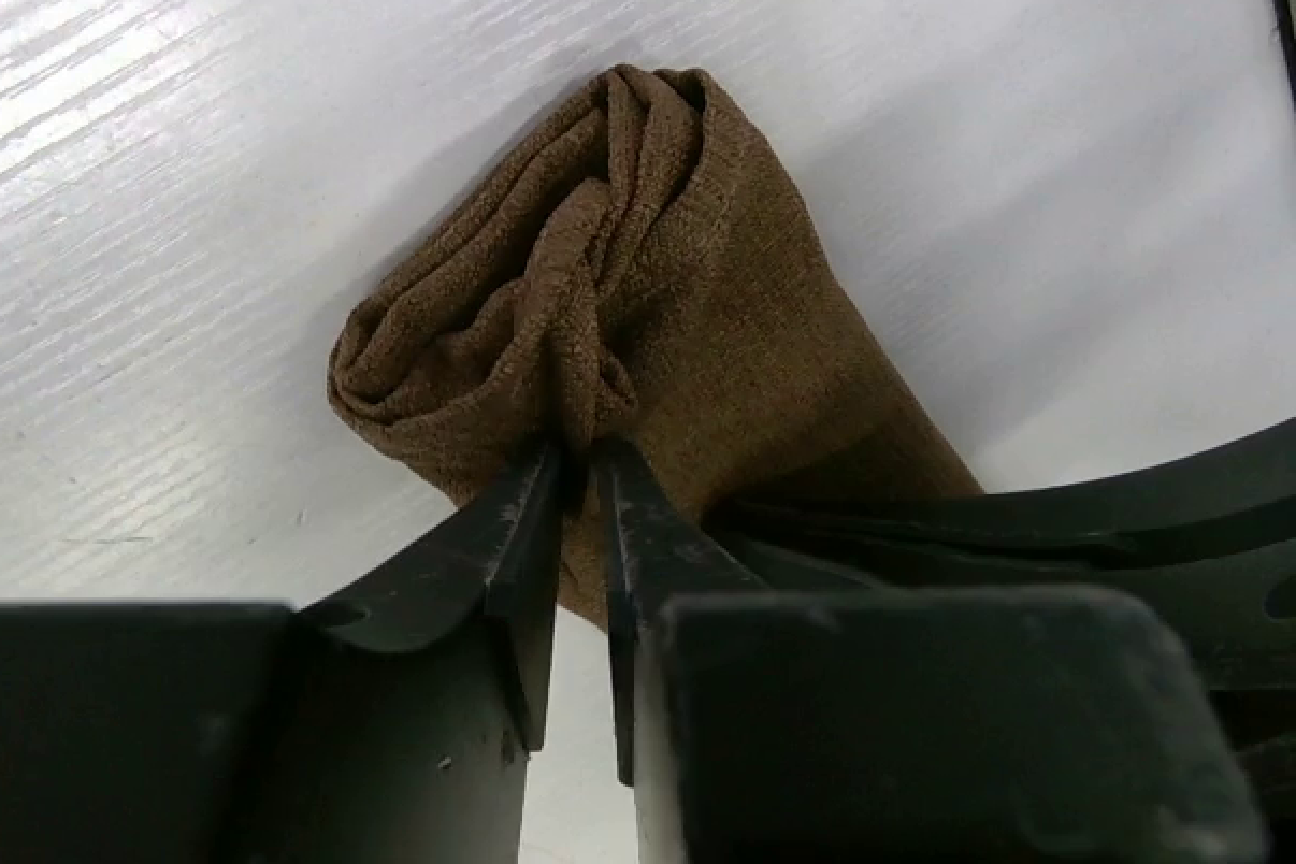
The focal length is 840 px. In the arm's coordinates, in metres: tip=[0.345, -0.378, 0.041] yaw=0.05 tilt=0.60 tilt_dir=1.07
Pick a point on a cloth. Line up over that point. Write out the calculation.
Cloth: pixel (630, 284)
Spot straight below the gripper: (581, 451)
Gap right in the picture ≈ 0.010 m
Gap up in the picture ≈ 0.030 m
Picture right, in the arm's axes = (cos(yaw), sin(yaw)) = (cos(0.05), sin(0.05)) = (0.999, 0.050)
Picture up, in the arm's axes = (-sin(yaw), cos(yaw)) = (-0.050, 0.999)
Move = gap right * picture right + gap up * picture up = 0.010 * (0.999, 0.050) + 0.030 * (-0.050, 0.999) = (0.008, 0.030) m
New position = tip + move = (0.345, -0.378) + (0.008, 0.030) = (0.353, -0.348) m
Length of the move = sqrt(0.008^2 + 0.030^2) = 0.031 m
Lined up to begin with (within 0.02 m)? 0.031 >= 0.02, so no
